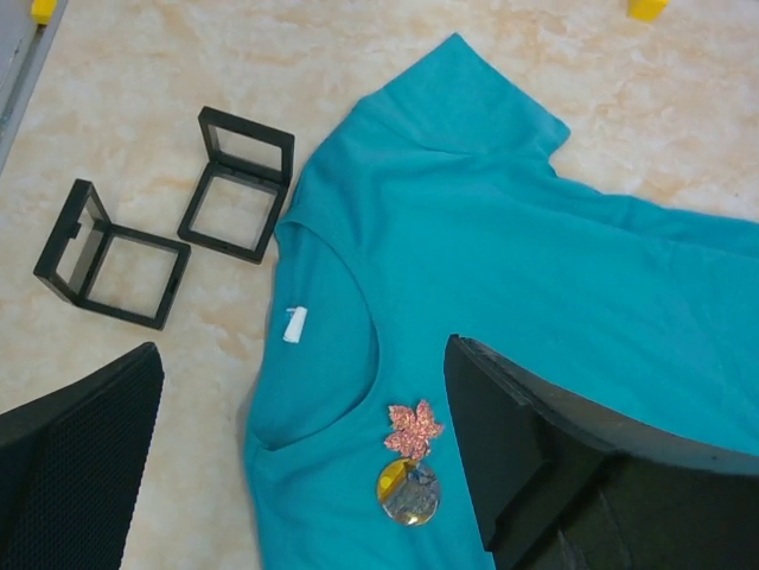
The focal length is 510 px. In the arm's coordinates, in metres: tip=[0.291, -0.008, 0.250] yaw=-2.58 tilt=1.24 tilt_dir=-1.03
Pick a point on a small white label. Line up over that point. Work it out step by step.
Small white label: pixel (292, 333)
Where the gripper would land: (284, 428)
Error right in the picture: about 0.005 m
Error up in the picture: about 0.069 m
Picture right, in the arm's axes = (cos(yaw), sin(yaw)) = (cos(-2.58), sin(-2.58)) = (-0.846, -0.533)
Picture up, in the arm's axes = (-sin(yaw), cos(yaw)) = (0.533, -0.846)
Move = error right * picture right + error up * picture up = 0.005 * (-0.846, -0.533) + 0.069 * (0.533, -0.846) = (0.033, -0.061) m
New position = tip + move = (0.291, -0.008) + (0.033, -0.061) = (0.324, -0.069) m
Length of the move = sqrt(0.033^2 + (-0.061)^2) = 0.069 m
Lined up before moving (within 0.02 m)? 0.069 >= 0.02, so no
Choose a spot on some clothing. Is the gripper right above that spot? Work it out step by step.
Clothing: pixel (635, 296)
Where the gripper would land: (284, 428)
Error right in the picture: about 0.284 m
Error up in the picture: about 0.107 m
Picture right, in the arm's axes = (cos(yaw), sin(yaw)) = (cos(-2.58), sin(-2.58)) = (-0.846, -0.533)
Picture up, in the arm's axes = (-sin(yaw), cos(yaw)) = (0.533, -0.846)
Move = error right * picture right + error up * picture up = 0.284 * (-0.846, -0.533) + 0.107 * (0.533, -0.846) = (-0.183, -0.242) m
New position = tip + move = (0.291, -0.008) + (-0.183, -0.242) = (0.108, -0.250) m
Length of the move = sqrt((-0.183)^2 + (-0.242)^2) = 0.303 m
Lined up (within 0.02 m)? 0.303 >= 0.02, so no
